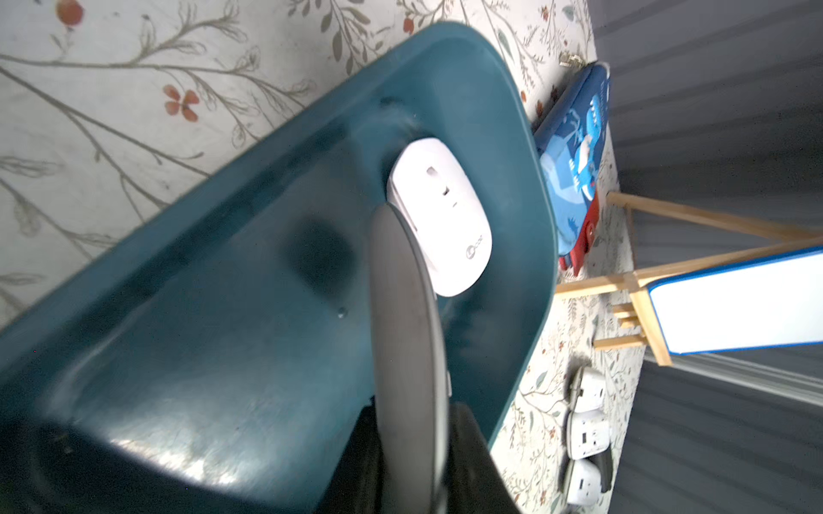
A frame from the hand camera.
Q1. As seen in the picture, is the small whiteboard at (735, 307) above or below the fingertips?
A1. above

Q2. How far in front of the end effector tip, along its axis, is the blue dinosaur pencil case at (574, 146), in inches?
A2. 8.8 in

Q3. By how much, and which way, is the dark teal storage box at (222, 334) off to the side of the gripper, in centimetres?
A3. 8.0 cm left

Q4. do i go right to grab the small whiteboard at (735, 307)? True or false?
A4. true

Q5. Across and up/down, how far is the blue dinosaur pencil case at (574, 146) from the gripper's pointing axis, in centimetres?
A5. 15.4 cm right and 5.2 cm up

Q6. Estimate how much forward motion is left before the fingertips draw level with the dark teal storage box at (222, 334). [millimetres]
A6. 32 mm

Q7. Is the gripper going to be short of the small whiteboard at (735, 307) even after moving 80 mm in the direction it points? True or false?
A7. true

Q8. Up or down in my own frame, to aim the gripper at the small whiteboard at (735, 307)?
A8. down

